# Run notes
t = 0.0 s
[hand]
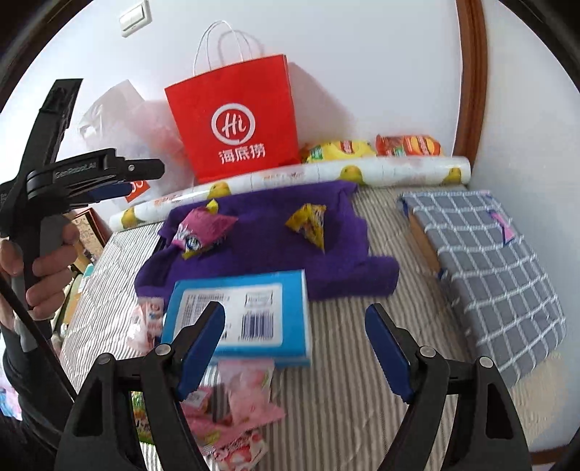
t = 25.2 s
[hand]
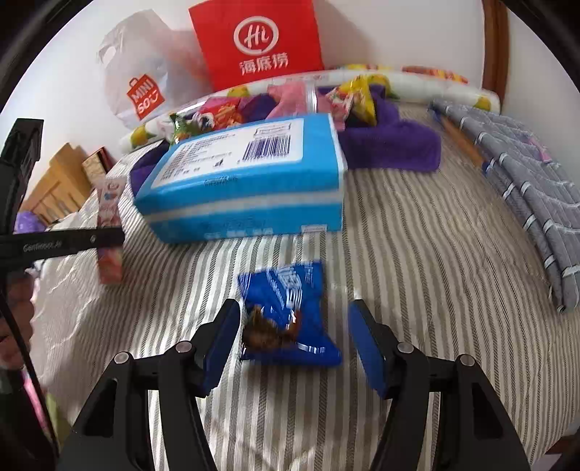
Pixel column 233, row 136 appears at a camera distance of 156 mm.
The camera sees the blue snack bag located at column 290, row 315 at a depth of 108 mm.
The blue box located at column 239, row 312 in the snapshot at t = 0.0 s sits 205 mm from the camera.
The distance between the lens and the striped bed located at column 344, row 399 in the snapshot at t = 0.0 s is 182 mm.
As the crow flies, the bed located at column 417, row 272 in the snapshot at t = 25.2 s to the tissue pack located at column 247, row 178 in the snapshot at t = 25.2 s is 121 mm.
